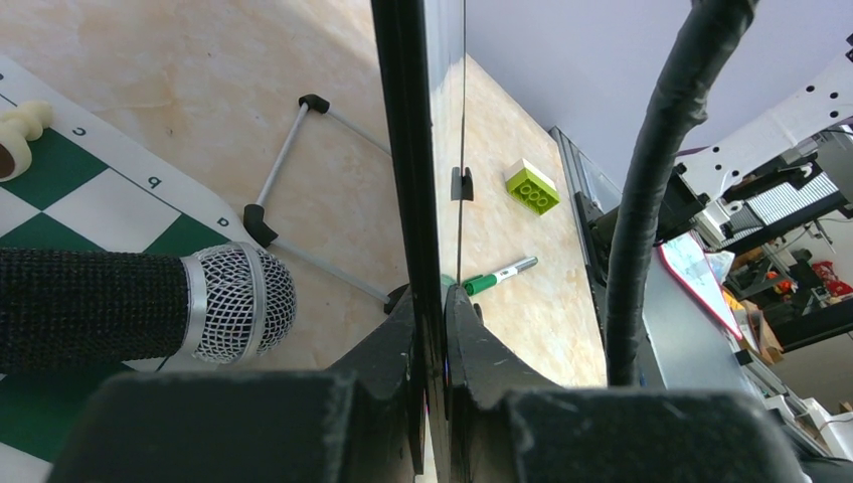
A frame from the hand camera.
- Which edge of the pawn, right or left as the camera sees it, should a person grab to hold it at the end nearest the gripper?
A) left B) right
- B
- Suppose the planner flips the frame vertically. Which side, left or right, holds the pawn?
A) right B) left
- B
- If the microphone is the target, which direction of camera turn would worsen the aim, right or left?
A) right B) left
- A
